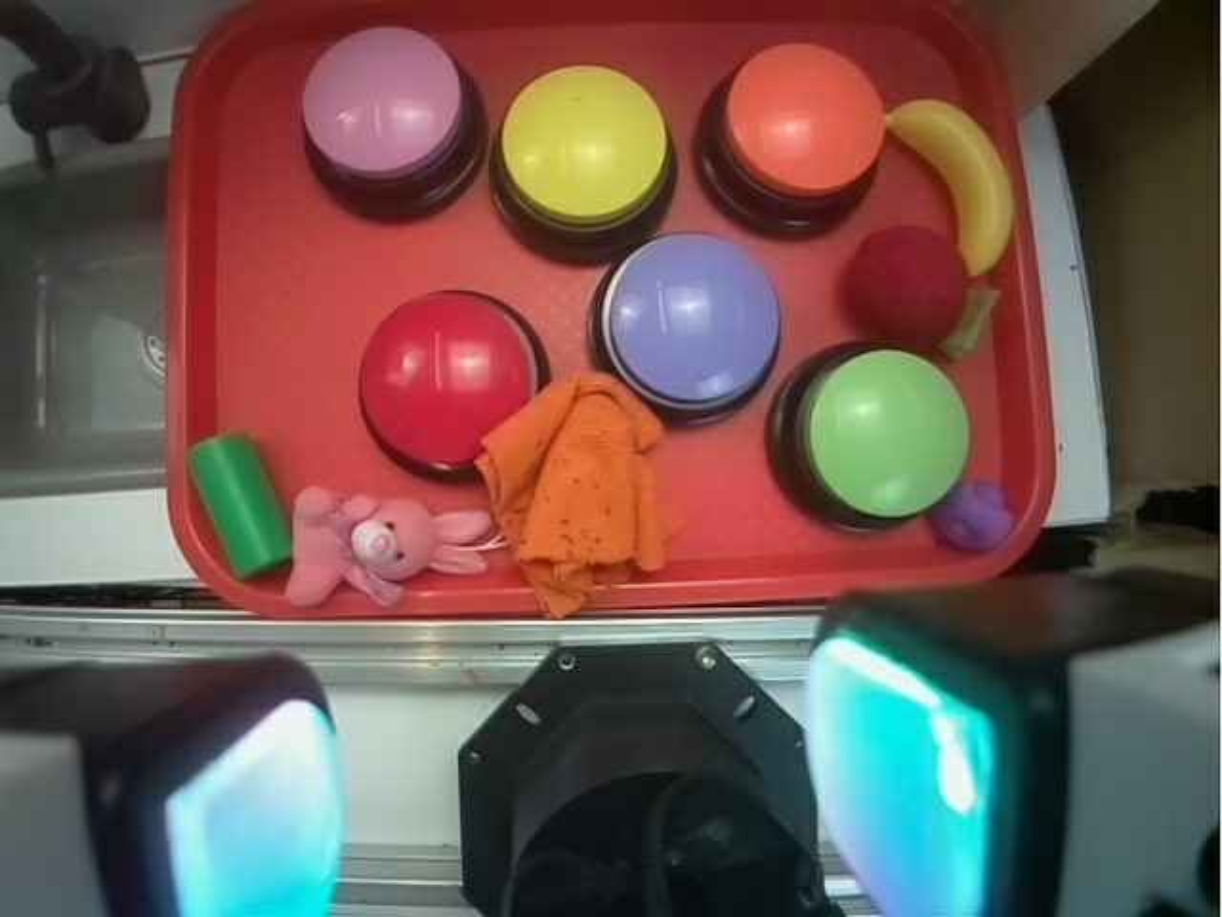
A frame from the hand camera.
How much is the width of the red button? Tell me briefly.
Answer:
About 79mm across.
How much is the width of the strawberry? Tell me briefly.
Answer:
About 64mm across.
